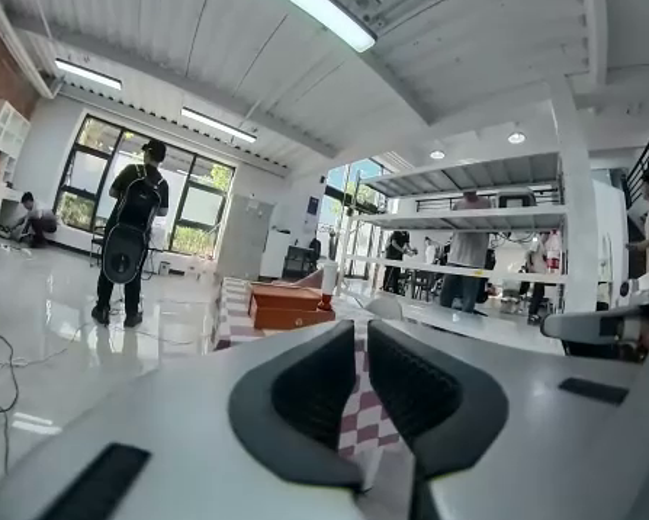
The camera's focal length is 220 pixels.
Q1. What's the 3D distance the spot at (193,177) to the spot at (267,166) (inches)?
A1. 65.6 in.

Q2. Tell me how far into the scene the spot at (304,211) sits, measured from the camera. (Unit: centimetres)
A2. 567.4 cm.

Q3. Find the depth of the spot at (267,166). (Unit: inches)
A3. 189.6 in.

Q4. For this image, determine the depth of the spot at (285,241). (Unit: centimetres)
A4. 499.3 cm.

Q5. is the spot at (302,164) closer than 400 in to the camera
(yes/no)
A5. Yes.

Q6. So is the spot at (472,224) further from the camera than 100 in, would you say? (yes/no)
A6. No.

